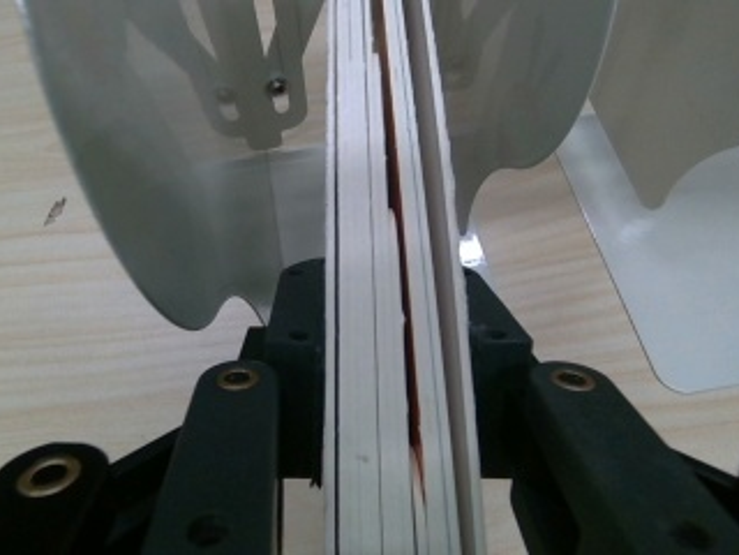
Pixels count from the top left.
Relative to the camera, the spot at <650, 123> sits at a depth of 20 cm.
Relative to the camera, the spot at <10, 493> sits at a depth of 5 cm.
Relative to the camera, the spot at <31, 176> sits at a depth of 23 cm.
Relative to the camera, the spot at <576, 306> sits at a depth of 21 cm.
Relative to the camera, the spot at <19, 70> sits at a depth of 26 cm.
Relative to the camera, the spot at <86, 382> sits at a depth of 19 cm.
